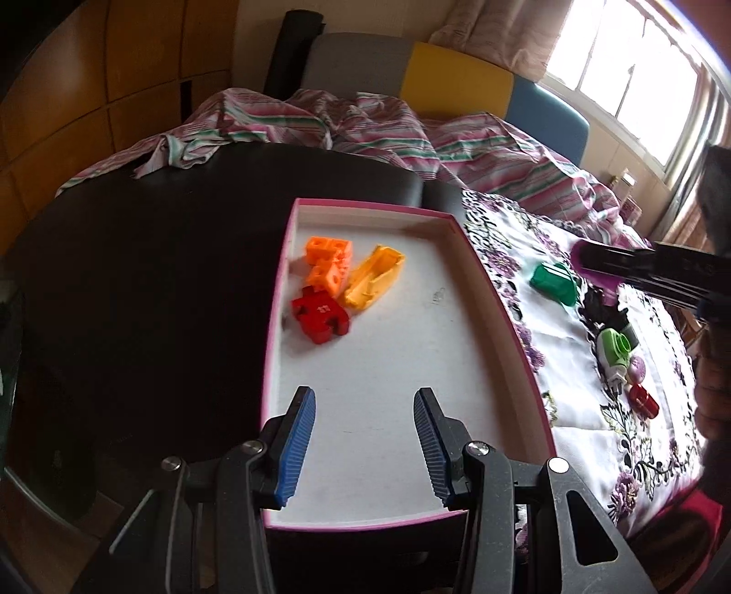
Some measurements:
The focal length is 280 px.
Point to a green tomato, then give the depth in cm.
no green tomato visible

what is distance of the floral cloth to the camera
about 18.9 cm

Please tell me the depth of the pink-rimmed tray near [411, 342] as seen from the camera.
about 22.0 cm

